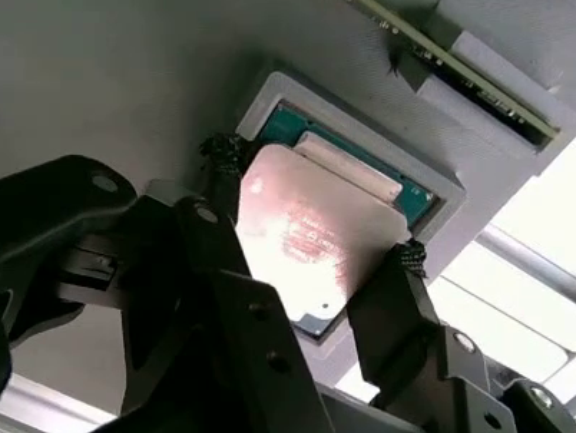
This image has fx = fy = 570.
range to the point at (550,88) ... 14.3 centimeters
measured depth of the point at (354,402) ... 8.8 centimeters
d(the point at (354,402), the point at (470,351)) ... 3.9 centimeters
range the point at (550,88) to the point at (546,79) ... 0.3 centimeters
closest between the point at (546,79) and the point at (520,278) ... the point at (546,79)
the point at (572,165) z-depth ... 16.1 centimeters
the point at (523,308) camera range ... 18.5 centimeters
